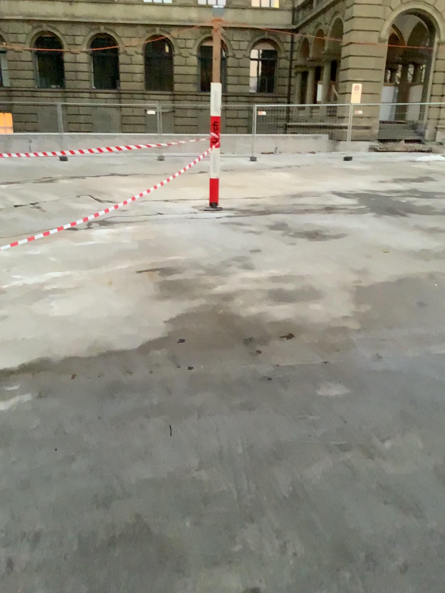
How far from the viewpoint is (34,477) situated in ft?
7.04

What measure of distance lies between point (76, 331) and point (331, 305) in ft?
6.66

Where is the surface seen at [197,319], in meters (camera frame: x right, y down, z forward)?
(-0.19, 0.23, 3.79)

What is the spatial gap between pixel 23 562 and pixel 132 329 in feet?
6.68

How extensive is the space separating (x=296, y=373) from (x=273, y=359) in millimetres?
225

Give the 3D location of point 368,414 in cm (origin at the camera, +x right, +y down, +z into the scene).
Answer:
(76, 65, 255)

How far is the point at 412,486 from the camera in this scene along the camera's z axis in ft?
6.74

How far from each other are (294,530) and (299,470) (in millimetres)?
347

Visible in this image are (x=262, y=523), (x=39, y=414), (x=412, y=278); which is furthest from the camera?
(x=412, y=278)

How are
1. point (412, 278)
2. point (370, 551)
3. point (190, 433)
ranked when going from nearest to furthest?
point (370, 551) → point (190, 433) → point (412, 278)

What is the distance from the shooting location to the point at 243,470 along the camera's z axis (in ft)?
7.11

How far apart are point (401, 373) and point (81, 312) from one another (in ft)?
8.00

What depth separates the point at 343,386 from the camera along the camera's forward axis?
283 cm

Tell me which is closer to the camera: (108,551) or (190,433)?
(108,551)

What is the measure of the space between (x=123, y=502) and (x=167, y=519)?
21cm

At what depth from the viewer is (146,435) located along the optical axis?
2.42 m

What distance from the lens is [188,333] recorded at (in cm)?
356

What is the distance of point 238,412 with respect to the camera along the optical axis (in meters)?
2.60

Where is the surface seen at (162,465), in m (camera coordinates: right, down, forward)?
(-0.27, 0.79, 2.21)

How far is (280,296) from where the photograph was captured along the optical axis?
426 cm

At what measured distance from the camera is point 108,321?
377cm

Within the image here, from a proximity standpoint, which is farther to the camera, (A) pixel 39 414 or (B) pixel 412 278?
(B) pixel 412 278

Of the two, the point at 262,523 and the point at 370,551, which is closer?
the point at 370,551
